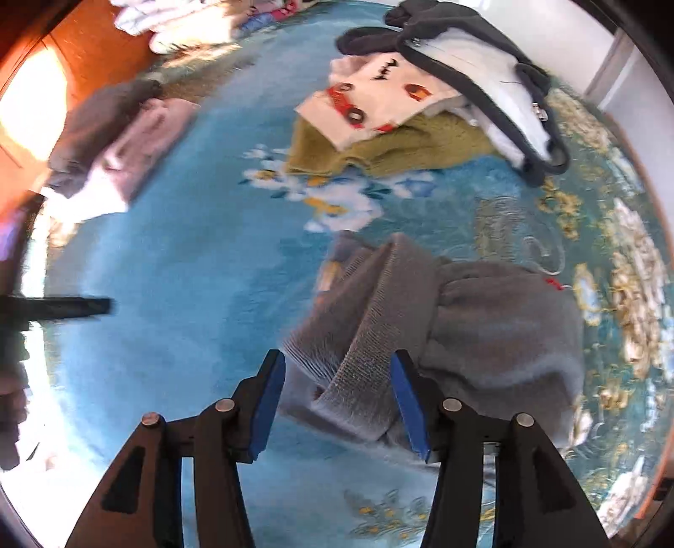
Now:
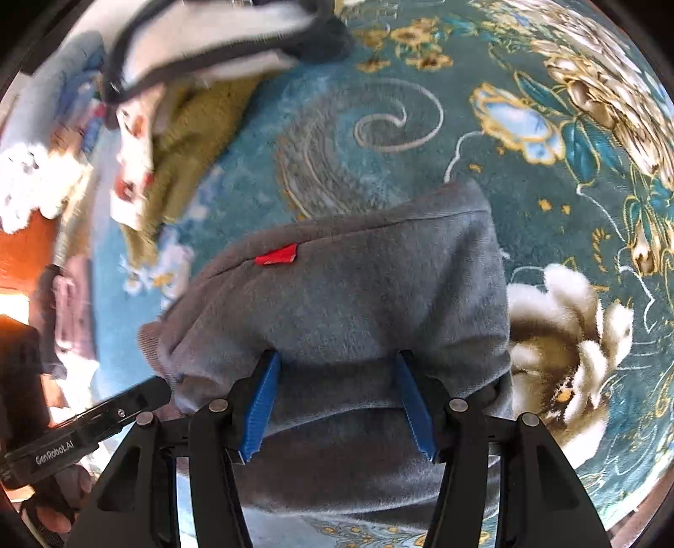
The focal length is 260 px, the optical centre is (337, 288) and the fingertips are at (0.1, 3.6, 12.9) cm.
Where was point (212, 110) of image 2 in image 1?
[458, 140]
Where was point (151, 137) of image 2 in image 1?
[421, 110]
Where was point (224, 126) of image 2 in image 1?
[453, 156]
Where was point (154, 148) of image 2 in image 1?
[412, 117]
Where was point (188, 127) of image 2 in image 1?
[437, 131]
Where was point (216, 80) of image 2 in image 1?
[481, 128]
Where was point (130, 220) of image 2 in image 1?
[338, 136]
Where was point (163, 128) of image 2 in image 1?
[428, 114]
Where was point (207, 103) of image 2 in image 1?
[458, 132]
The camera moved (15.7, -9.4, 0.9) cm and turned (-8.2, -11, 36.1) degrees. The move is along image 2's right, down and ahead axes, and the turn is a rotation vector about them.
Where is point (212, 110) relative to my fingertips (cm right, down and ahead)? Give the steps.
Same point in image 1: (458, 140)
Lens distortion: too large to triangulate
Depth by eye: about 17.6 cm
Right of the camera: about -11.5 cm
Down from the camera: about -16.3 cm
From the fingertips = (right, down, depth) - fingertips = (-11.5, -16.3, 17.6) - (0.1, 3.6, 12.9) = (-11.6, -19.9, 4.7) cm
Would closing now pinch that exact spot? no
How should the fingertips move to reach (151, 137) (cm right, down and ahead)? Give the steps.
Same point in image 1: (421, 110)
Lens distortion: too large to triangulate
Depth by eye: about 15.9 cm
Right of the camera: about -16.8 cm
Down from the camera: about -13.6 cm
From the fingertips = (right, down, depth) - fingertips = (-16.8, -13.6, 15.9) - (0.1, 3.6, 12.9) = (-16.9, -17.2, 3.0) cm
Would closing now pinch that exact spot? no
